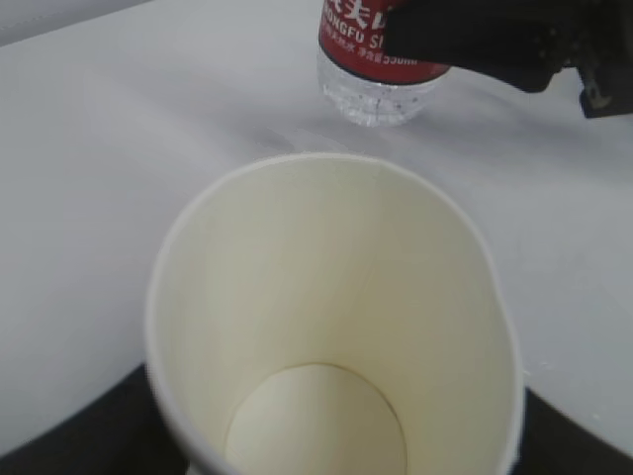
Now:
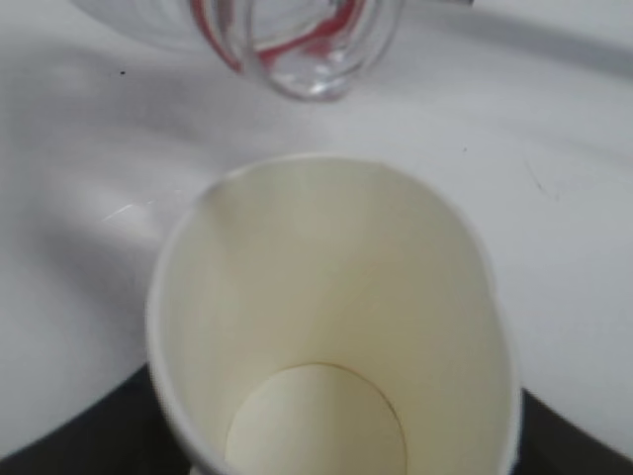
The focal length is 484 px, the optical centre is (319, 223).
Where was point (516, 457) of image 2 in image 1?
on the gripper
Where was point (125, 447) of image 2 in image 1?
on the gripper
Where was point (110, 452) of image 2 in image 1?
on the gripper
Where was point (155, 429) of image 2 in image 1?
on the gripper
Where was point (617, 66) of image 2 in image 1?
out of view
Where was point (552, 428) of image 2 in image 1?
on the gripper
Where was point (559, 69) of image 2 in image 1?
out of view
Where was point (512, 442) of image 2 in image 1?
on the gripper
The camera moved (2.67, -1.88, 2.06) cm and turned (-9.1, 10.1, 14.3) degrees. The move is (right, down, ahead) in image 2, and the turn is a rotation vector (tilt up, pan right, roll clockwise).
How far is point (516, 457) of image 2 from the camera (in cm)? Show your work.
In image 1: it moves with the camera, so can't triangulate
Estimated depth ≈ 7.0 cm
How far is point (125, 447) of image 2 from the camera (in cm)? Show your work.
In image 1: it moves with the camera, so can't triangulate
Estimated depth ≈ 7.0 cm
